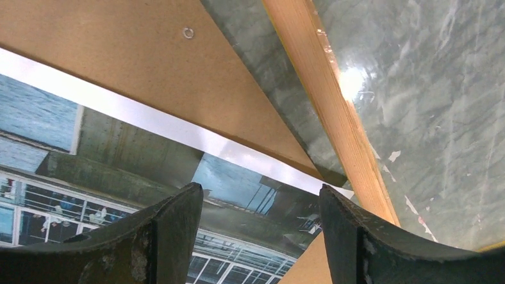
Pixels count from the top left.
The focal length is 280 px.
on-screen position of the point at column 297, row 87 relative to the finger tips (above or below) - above
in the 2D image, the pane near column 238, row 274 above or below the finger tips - below
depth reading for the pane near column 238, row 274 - 22.1 cm
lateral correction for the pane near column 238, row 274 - 2.0 cm to the left
